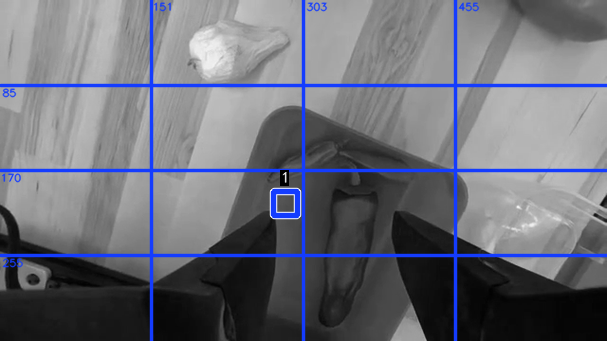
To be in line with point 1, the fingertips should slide 2.7 cm left.
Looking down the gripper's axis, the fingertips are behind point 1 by 12.5 cm.
